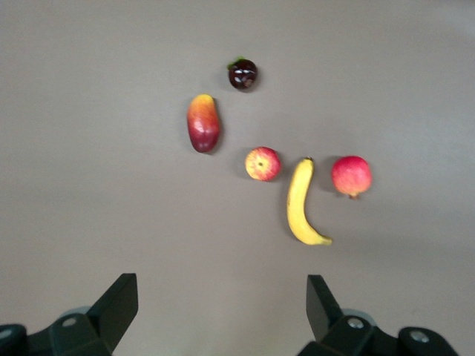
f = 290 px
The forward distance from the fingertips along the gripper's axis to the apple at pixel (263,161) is 41.0 centimetres.
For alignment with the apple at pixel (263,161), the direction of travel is right.
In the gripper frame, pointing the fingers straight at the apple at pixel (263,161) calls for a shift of 5.5 centimetres to the right and 6.6 centimetres up.
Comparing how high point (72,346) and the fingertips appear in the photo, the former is lower.
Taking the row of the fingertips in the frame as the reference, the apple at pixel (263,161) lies above it.
